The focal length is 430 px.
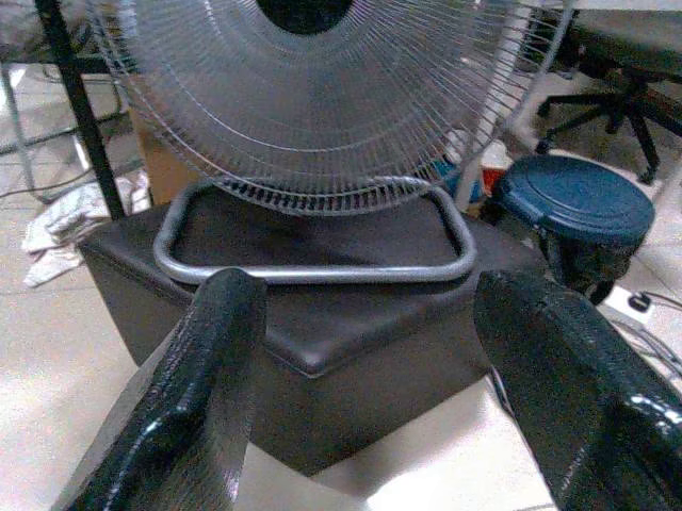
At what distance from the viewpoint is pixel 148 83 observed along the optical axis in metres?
0.451

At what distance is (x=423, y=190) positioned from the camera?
496mm

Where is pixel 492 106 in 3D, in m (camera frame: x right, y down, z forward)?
(0.153, -0.147, 0.431)

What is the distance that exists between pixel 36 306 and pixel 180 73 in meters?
0.730

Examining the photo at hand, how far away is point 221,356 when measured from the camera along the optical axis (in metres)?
0.067

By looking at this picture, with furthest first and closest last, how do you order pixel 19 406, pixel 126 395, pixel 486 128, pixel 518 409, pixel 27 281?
pixel 27 281 → pixel 19 406 → pixel 486 128 → pixel 518 409 → pixel 126 395

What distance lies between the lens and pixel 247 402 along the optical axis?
3.34 inches

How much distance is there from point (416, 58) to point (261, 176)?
206 mm

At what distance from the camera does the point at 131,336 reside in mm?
712

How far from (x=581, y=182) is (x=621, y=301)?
33.3cm

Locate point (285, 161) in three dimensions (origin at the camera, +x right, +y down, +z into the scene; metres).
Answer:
(-0.060, -0.100, 0.470)

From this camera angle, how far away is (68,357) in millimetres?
825

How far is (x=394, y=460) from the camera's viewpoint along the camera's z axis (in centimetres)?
70.6

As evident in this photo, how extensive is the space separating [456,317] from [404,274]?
97mm

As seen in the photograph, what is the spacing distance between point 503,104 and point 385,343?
0.937 feet

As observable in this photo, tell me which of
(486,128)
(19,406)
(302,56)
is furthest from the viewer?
(19,406)

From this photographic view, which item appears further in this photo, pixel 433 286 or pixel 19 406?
pixel 19 406

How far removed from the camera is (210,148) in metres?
0.480

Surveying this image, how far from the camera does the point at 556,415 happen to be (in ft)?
0.235

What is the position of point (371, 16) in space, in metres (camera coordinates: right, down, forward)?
(0.027, -0.207, 0.375)

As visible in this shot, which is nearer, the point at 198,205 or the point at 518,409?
the point at 518,409

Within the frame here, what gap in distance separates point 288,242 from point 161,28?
0.291m

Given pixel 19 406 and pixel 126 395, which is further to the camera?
pixel 19 406
